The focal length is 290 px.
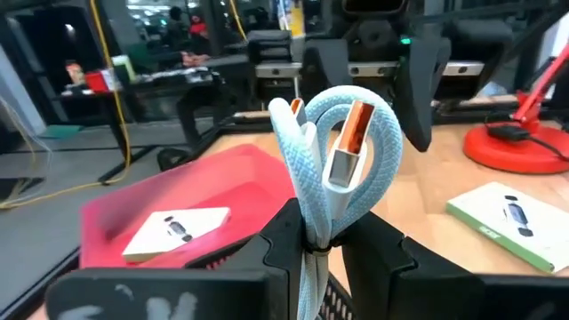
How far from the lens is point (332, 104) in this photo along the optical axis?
86 millimetres

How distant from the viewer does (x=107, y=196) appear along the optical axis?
0.40 m

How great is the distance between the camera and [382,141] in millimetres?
81

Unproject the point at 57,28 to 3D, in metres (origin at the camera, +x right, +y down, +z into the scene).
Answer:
(-2.727, -1.588, 3.374)

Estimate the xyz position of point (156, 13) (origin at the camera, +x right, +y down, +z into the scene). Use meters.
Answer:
(-1.484, -1.685, 3.221)

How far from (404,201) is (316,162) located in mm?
362

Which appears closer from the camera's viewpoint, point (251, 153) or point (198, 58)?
point (251, 153)

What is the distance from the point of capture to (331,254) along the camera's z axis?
330 millimetres

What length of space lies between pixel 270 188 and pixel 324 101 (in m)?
0.38

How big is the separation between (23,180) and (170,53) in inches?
80.61

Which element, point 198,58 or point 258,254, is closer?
point 258,254

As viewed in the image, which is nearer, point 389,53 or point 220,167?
point 389,53

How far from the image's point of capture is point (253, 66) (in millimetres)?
219

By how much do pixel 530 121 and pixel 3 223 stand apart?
3194mm

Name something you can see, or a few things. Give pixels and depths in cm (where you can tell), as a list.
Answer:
- plugs [350, 133]: 7.4 cm
- bundled light blue cable [333, 152]

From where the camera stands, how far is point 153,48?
338.6cm

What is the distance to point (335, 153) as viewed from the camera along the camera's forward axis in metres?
0.07

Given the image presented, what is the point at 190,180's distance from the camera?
457 mm
